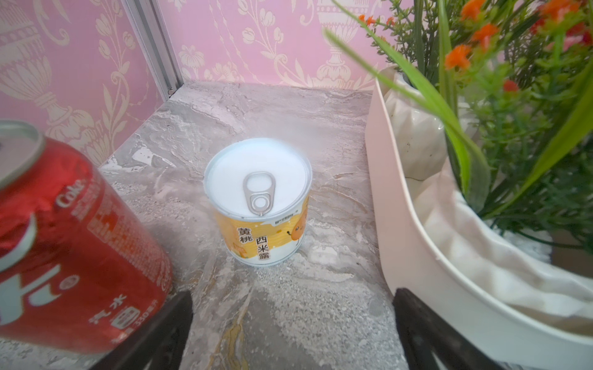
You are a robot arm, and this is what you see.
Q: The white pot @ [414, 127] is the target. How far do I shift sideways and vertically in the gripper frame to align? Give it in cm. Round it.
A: It's 11cm to the right and 4cm up.
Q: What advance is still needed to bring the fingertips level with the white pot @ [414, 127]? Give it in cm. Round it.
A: Approx. 13cm.
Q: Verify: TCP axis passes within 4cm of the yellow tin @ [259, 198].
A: yes
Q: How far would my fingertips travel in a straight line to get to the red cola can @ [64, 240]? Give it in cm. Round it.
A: Roughly 9cm.
